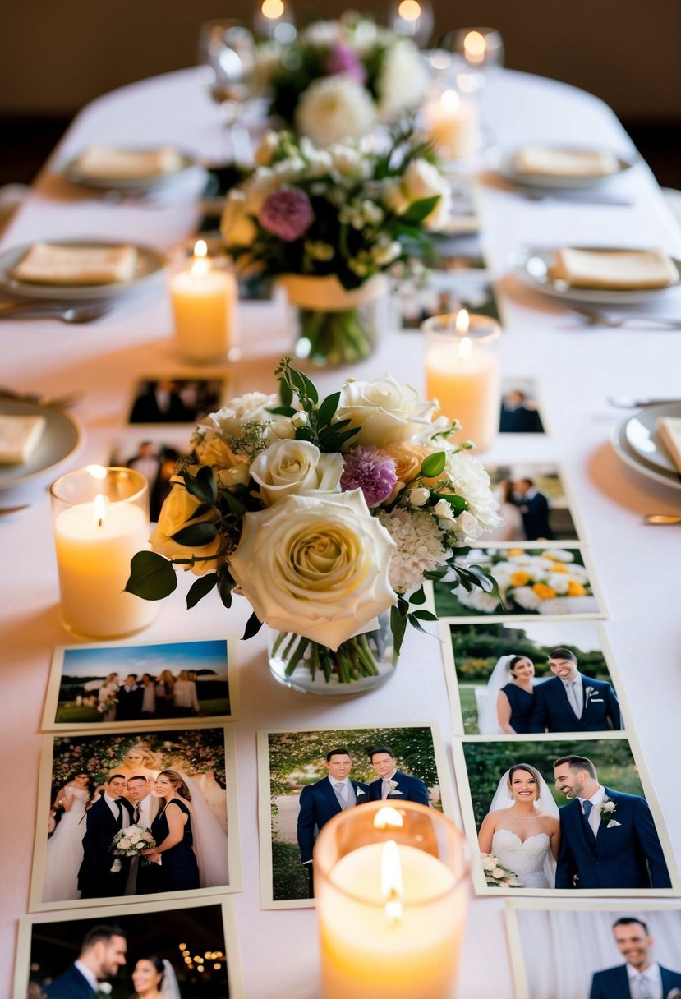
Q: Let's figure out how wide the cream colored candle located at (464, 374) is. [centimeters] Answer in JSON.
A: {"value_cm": 5.3}
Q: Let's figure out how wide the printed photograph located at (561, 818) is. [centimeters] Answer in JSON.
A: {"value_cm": 11.9}
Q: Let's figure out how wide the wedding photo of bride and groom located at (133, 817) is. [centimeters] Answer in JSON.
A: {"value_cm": 11.2}
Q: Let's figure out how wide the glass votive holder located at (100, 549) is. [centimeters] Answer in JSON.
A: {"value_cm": 5.5}
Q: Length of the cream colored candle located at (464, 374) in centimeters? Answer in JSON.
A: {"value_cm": 9.8}
